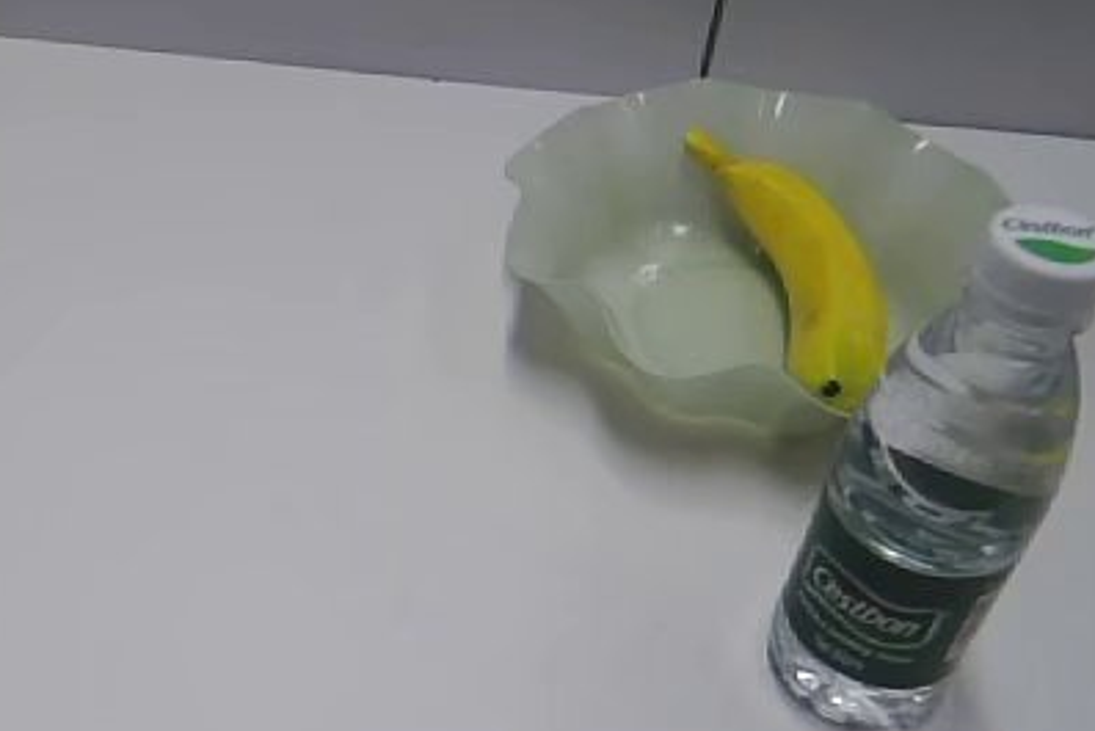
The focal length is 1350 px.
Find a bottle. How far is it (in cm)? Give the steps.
Position in the image: (958, 445)
Edge pixels: (857, 415), (1041, 516)
Apparent size = √((1041 - 857)² + (516 - 415)²) = 210 px
Real size ≈ 5.6 cm
Depth = focal length · real size / apparent size = 1350 · 5.6 / 210 = 36.0 cm
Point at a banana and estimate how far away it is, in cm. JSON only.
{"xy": [792, 222], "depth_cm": 56.3}
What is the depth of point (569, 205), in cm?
57.1
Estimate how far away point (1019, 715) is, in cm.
44.7
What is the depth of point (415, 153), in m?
0.649
